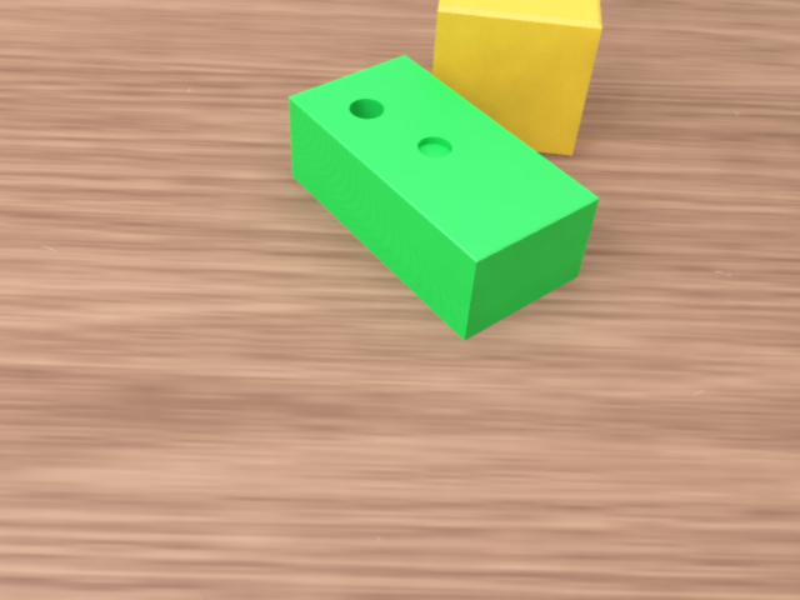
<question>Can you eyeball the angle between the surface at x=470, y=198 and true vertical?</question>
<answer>approx. 90°</answer>
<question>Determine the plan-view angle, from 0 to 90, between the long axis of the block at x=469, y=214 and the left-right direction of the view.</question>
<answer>approx. 53°</answer>
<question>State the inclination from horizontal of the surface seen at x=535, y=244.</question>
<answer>approx. 90°</answer>
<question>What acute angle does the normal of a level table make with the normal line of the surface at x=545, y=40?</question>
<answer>approx. 90°</answer>
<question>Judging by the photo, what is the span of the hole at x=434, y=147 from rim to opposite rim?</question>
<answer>approx. 11 millimetres</answer>
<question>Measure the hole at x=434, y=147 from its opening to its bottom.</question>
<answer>approx. 3 millimetres</answer>
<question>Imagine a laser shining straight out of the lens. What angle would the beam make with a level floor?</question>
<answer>approx. 46°</answer>
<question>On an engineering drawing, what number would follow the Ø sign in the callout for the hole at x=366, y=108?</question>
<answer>approx. 12 millimetres</answer>
